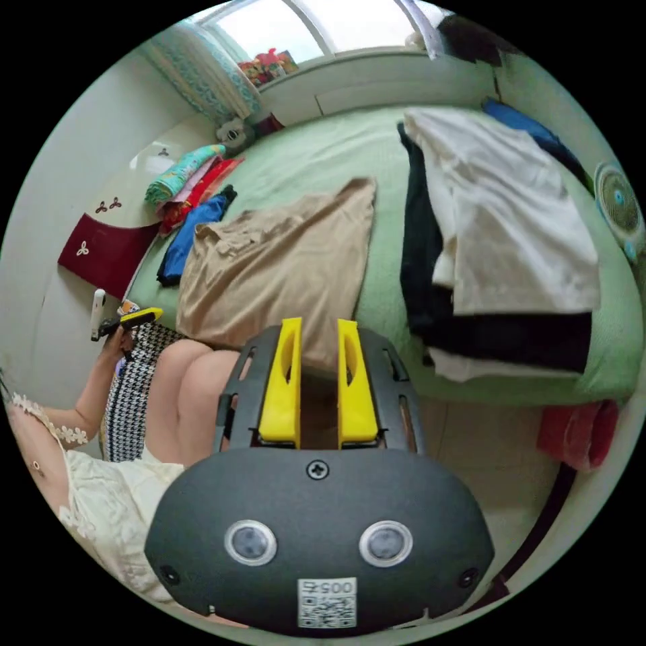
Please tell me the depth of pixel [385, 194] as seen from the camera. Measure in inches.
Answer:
Around 11.1 in
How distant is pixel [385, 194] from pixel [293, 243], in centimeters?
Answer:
Around 19.2 cm
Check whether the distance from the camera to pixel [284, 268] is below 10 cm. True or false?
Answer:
False
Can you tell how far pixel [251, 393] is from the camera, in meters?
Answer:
Around 0.071 m
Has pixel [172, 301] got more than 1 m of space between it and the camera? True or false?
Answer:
False
